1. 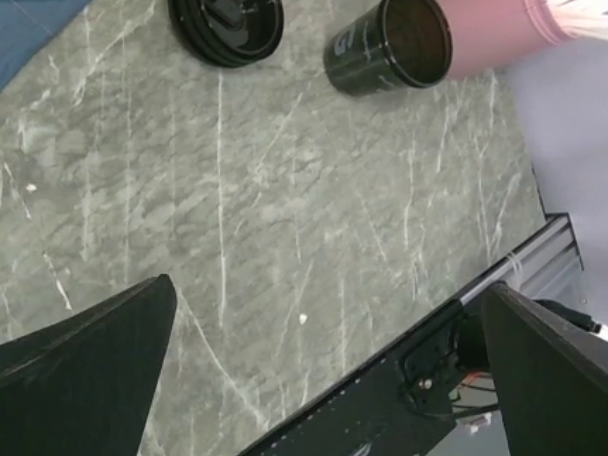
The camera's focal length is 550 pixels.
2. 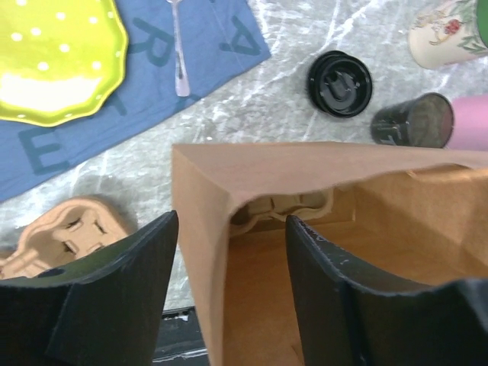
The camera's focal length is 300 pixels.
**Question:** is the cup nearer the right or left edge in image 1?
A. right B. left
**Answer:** A

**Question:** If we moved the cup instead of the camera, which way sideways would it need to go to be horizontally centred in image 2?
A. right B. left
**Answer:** B

